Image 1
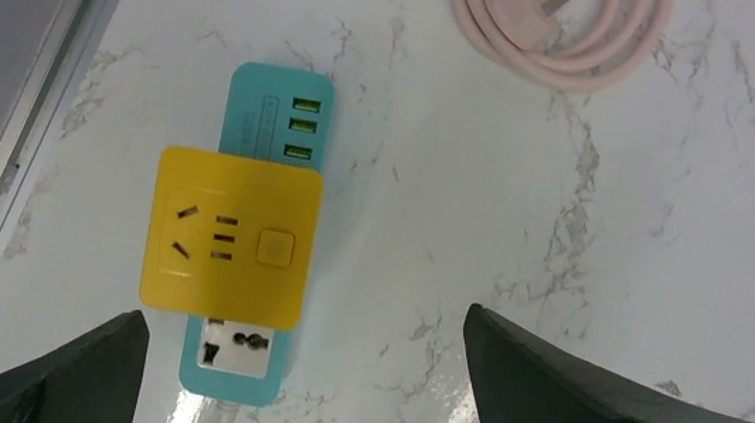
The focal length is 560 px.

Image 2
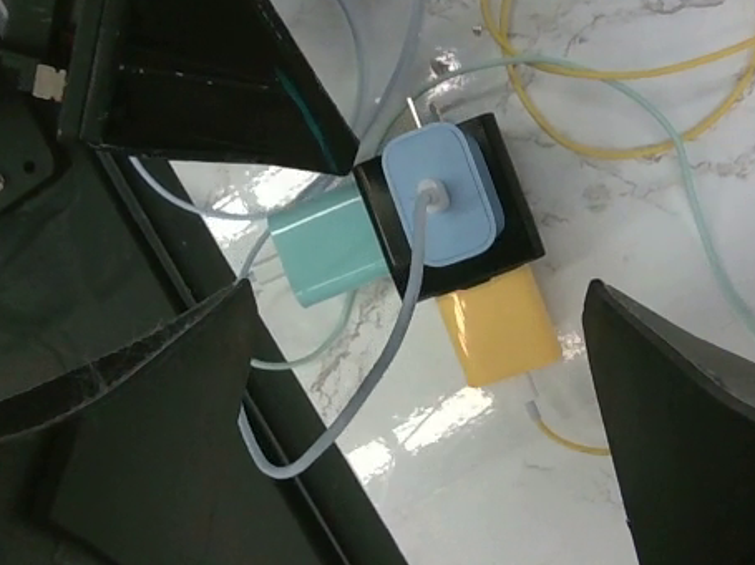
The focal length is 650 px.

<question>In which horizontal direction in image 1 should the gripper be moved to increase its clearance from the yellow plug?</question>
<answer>right</answer>
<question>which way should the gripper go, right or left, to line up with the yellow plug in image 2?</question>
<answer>right</answer>
